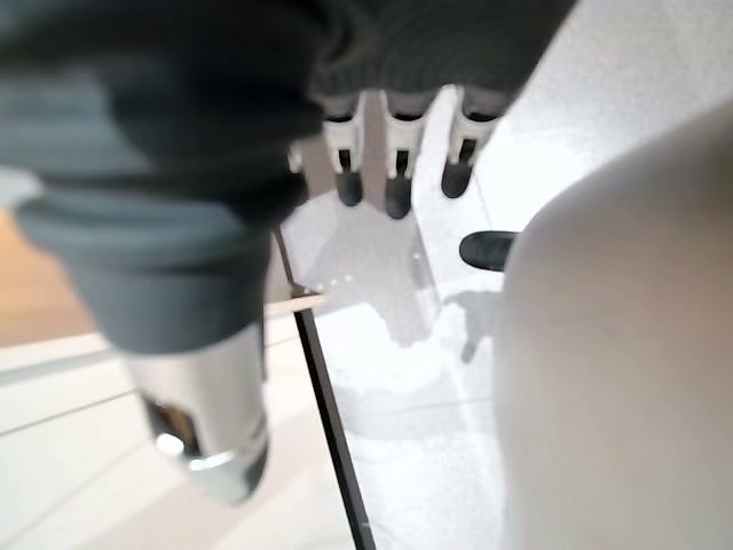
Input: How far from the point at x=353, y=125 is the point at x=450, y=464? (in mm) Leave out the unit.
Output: 669
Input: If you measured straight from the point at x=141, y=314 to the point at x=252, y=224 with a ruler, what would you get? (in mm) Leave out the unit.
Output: 26
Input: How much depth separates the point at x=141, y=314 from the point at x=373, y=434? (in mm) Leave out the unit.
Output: 635
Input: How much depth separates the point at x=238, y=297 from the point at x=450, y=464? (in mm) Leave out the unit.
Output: 590
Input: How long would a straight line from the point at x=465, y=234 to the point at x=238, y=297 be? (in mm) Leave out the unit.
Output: 599
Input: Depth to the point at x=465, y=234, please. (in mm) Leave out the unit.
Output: 618
